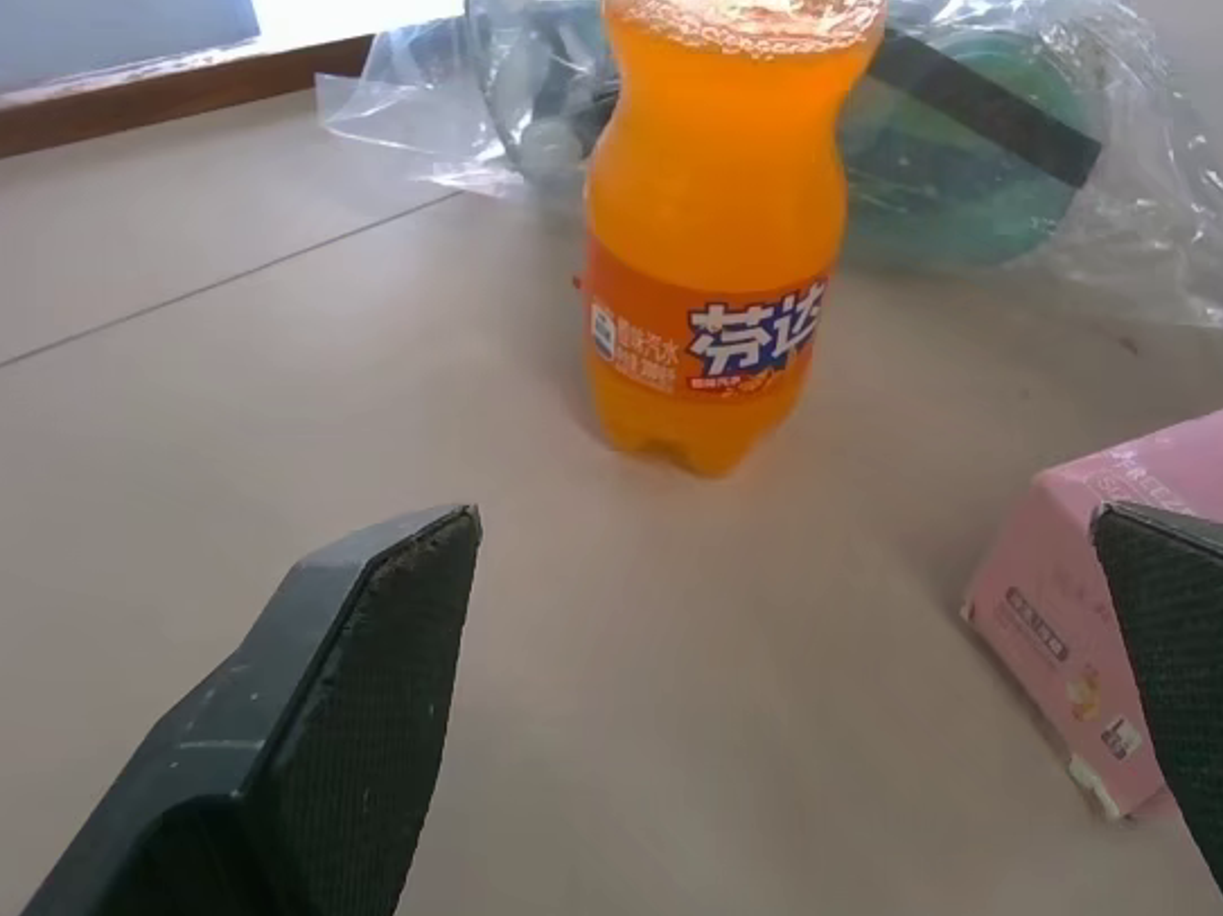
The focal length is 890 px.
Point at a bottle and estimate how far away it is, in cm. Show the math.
Location: (718, 217)
Opposite edges: (586, 195), (845, 215)
Span in the image = sqrt((845 - 586)^2 + (215 - 195)^2) = 260 px
Actual span ≈ 5.7 cm
Depth = focal length * actual span / span in the image = 890 * 5.7 / 260 = 19.5 cm
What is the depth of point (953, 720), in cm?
18.0
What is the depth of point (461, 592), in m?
0.095
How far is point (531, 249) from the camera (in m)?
0.271
